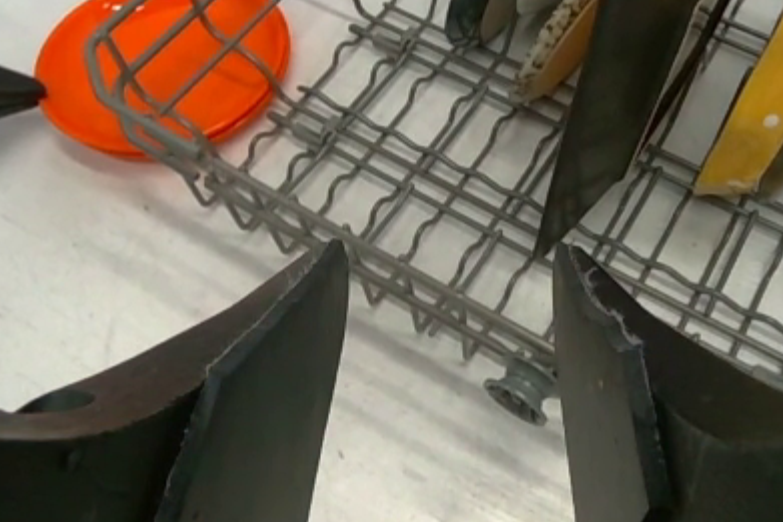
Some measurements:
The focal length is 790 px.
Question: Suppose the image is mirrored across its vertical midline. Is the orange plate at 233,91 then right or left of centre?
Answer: Right

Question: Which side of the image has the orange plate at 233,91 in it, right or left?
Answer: Left

